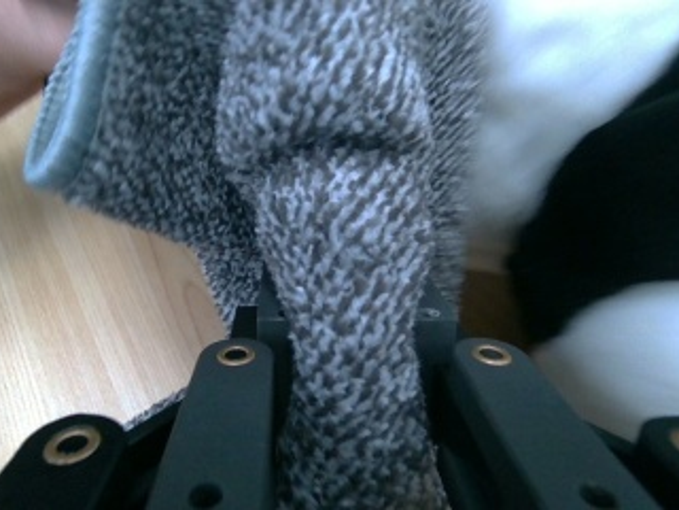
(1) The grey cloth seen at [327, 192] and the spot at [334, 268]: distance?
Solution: 1.2 centimeters
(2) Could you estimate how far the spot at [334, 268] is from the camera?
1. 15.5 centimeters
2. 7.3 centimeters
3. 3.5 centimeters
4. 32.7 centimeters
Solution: 2
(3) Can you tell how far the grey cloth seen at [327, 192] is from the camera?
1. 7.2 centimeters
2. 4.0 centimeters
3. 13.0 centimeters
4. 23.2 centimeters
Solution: 1
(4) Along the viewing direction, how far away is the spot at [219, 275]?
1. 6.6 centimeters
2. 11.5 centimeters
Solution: 2
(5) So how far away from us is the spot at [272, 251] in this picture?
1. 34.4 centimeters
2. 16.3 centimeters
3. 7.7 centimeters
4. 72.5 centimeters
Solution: 3
